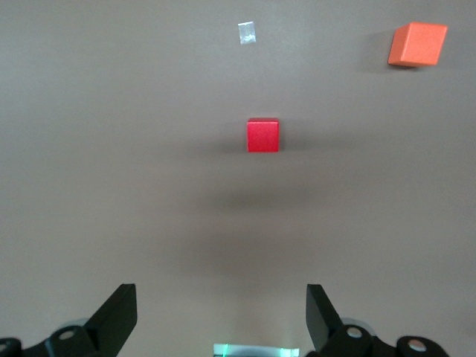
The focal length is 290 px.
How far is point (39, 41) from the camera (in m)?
0.476
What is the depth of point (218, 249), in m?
0.577
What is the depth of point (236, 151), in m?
0.509
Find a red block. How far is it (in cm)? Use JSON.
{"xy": [262, 135], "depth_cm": 45.3}
